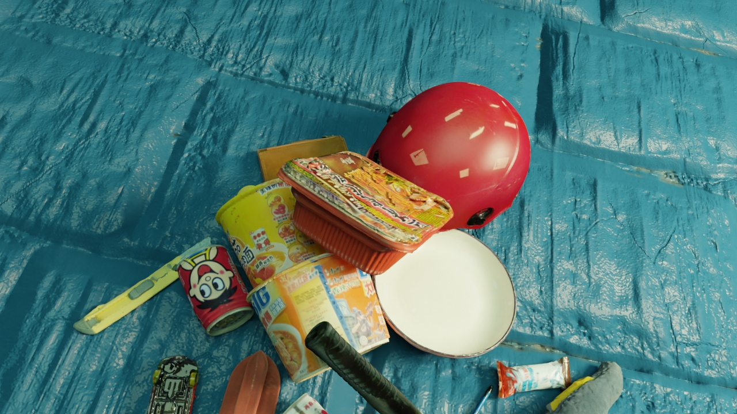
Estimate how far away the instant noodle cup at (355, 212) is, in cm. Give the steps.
Opposite edges: (280, 168), (423, 243)
Physical span ~ 18.0 cm
Apparent span = sqrt((423 - 280)**2 + (243 - 168)**2) = 161 px
Focal length ~ 530 px
Distance from the camera = focal length * physical span / apparent span = 530 * 18.0 / 161 = 59.3 cm
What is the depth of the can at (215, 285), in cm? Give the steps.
Opposite edges: (197, 251), (235, 329)
Physical span ~ 10.6 cm
Apparent span = sqrt((235 - 197)**2 + (329 - 251)**2) = 87 px
Distance from the camera = focal length * physical span / apparent span = 530 * 10.6 / 87 = 64.6 cm
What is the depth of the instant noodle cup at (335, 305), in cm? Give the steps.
Opposite edges: (268, 335), (373, 283)
Physical span ~ 13.7 cm
Apparent span = sqrt((373 - 268)**2 + (335 - 283)**2) = 117 px
Distance from the camera = focal length * physical span / apparent span = 530 * 13.7 / 117 = 62.1 cm
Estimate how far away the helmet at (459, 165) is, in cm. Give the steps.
Opposite edges: (406, 103), (511, 206)
Physical span ~ 20.0 cm
Apparent span = sqrt((511 - 406)**2 + (206 - 103)**2) = 147 px
Distance from the camera = focal length * physical span / apparent span = 530 * 20.0 / 147 = 72.1 cm
